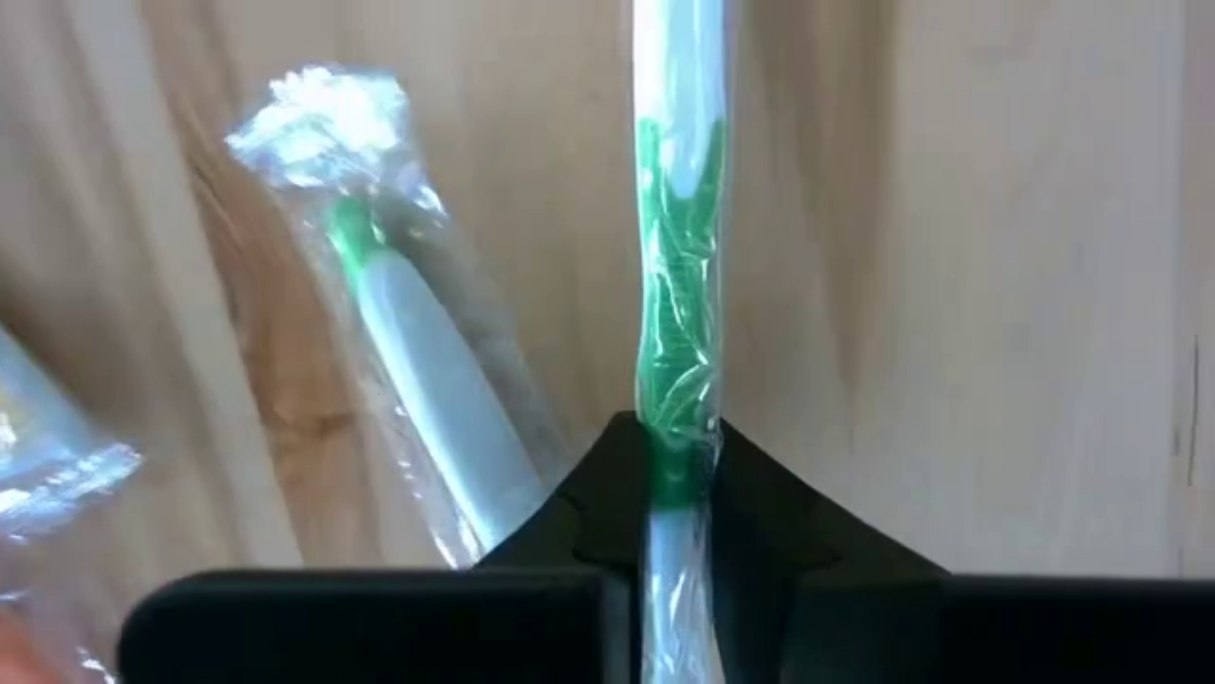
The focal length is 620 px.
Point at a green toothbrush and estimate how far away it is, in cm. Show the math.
Location: (678, 285)
Edge pixels: (640, 342), (720, 341)
Apparent size = √((720 − 640)² + (342 − 341)²) = 80 px
Physical size ≈ 1.3 cm
Distance from the camera = focal length × physical size ÷ apparent size = 620 × 1.3 ÷ 80 = 10.1 cm
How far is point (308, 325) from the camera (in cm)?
10.0
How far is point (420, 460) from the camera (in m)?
0.106
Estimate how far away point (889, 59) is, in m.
0.105
